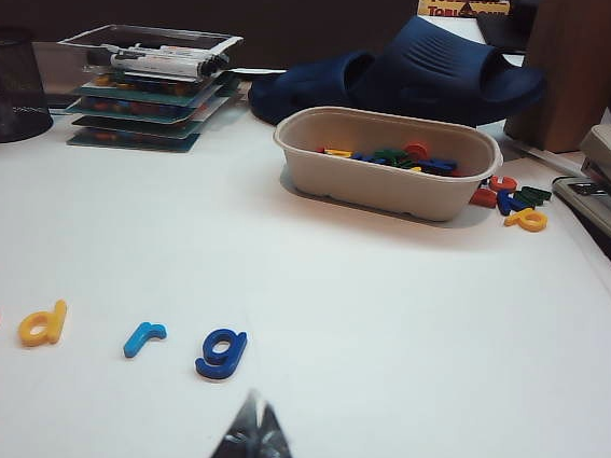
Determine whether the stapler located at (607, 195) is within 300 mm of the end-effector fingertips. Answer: No.
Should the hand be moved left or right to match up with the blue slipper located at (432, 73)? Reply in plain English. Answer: From the hand's current position, the blue slipper located at (432, 73) is to the right.
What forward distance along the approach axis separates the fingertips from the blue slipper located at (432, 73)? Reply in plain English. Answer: The axial distance from the jaws to the blue slipper located at (432, 73) is 0.415 m.
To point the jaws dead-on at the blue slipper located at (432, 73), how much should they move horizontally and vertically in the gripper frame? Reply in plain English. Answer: The in-plane displacement from the gripper axis to the blue slipper located at (432, 73) amounts to 0.123 m to the right and 0.039 m down.
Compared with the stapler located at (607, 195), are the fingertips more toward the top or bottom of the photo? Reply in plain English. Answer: The fingertips are closer to the bottom edge than the stapler located at (607, 195).
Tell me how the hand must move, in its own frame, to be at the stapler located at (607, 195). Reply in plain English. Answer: Measured from the fingertips in the gripper's own frame, the stapler located at (607, 195) lies 0.262 m to the right, 0.116 m down and 0.316 m forward.
